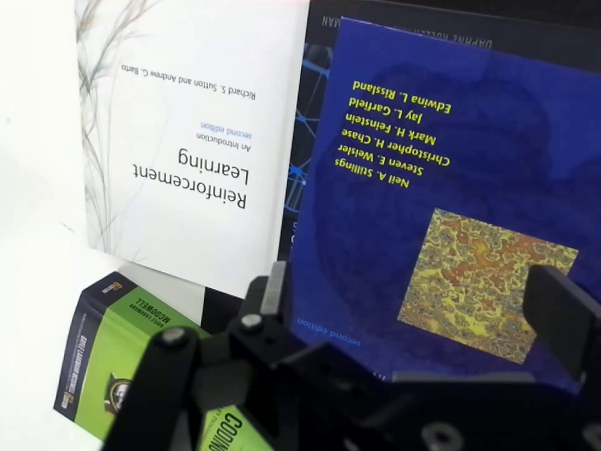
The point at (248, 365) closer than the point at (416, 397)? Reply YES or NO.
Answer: NO
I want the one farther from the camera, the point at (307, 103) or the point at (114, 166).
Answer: point at (114, 166)
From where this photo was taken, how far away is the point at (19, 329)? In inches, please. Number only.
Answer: 21.4
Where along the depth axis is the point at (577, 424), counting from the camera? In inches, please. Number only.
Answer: 2.8
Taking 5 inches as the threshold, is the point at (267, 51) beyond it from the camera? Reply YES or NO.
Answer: YES
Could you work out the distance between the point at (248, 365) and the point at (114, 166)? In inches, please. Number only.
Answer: 11.7
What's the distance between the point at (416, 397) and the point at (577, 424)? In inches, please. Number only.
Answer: 1.1
